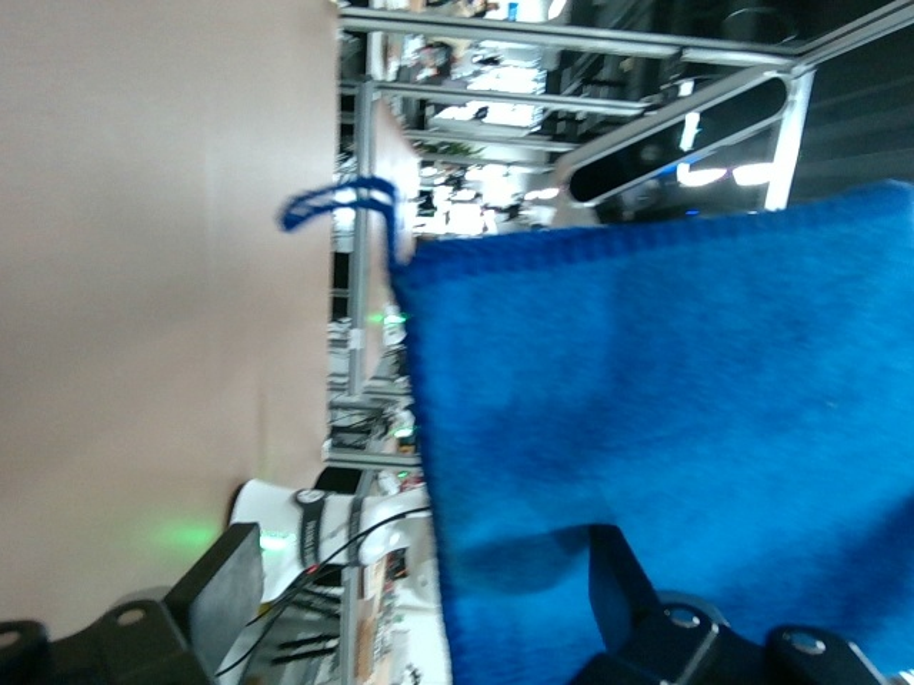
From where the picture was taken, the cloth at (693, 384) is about 0.14 metres away.
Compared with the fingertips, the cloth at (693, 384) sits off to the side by 0.07 metres to the right.
